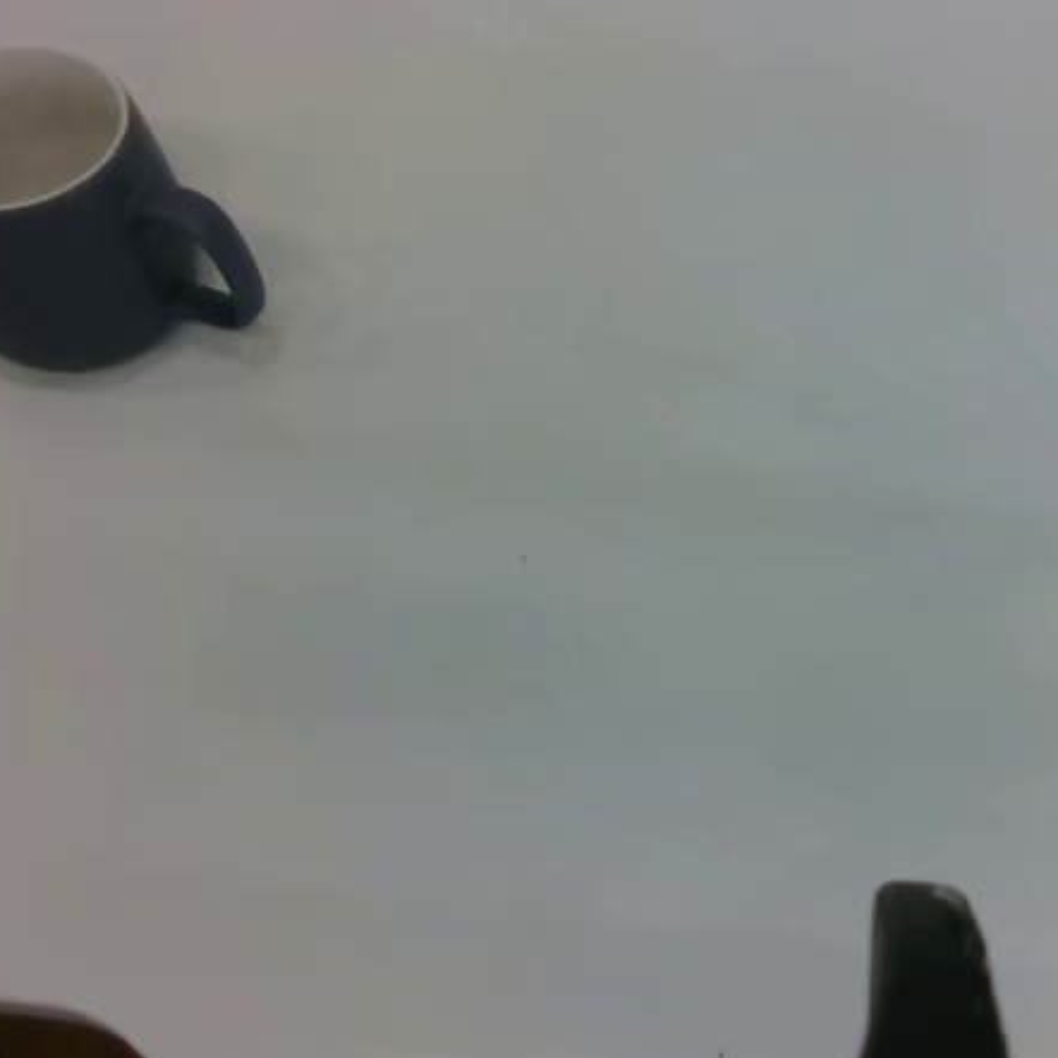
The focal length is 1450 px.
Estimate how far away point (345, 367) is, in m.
0.56
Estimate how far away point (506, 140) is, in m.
0.62
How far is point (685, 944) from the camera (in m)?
0.46
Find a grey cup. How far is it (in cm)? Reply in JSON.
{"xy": [56, 219], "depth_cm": 48.6}
